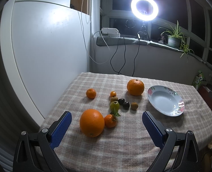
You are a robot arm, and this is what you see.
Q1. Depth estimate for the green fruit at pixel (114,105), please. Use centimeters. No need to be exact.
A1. 28cm

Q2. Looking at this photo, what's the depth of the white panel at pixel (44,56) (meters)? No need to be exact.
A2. 0.24m

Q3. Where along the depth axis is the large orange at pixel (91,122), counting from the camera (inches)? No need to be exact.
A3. 7in

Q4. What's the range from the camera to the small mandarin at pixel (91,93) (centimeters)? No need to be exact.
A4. 32cm

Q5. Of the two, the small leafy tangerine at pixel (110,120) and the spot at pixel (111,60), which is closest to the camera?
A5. the small leafy tangerine at pixel (110,120)

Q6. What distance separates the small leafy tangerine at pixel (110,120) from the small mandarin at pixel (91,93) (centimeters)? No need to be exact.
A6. 14cm

